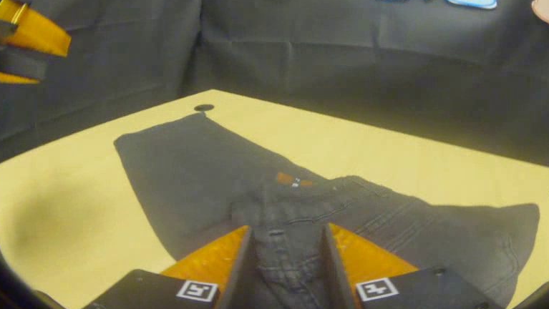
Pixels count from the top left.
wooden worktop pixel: (x=418, y=151)
